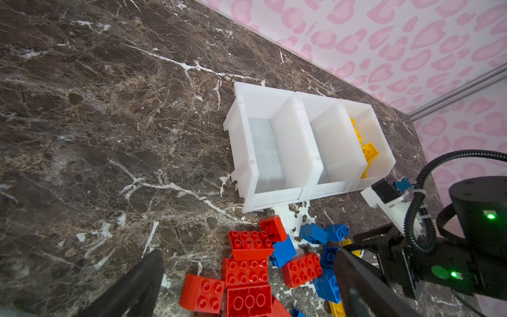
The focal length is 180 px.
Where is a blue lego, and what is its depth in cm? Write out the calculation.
Location: (337, 231)
Endpoints: (327, 234), (349, 231)
Size in the image = sqrt((349 - 327)^2 + (234 - 231)^2) = 22 px
Physical size: about 3.8 cm
Depth = focal length * physical size / size in the image = 180 * 3.8 / 22 = 31.1 cm
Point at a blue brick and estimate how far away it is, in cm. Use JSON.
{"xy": [312, 233], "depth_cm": 29.4}
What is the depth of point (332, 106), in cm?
37.9
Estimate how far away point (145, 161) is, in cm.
25.6
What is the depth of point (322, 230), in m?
0.304
